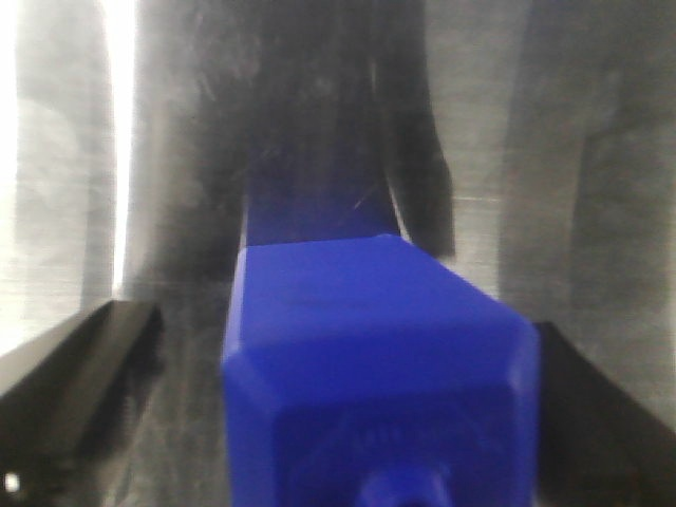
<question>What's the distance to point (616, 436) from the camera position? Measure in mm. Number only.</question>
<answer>72</answer>
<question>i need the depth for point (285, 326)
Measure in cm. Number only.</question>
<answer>7.4</answer>
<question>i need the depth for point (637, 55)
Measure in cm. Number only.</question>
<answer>13.2</answer>
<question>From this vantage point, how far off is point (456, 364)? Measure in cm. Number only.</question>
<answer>6.8</answer>
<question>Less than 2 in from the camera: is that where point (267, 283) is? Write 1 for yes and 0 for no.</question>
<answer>0</answer>
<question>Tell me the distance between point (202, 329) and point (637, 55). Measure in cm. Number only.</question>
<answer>12.9</answer>
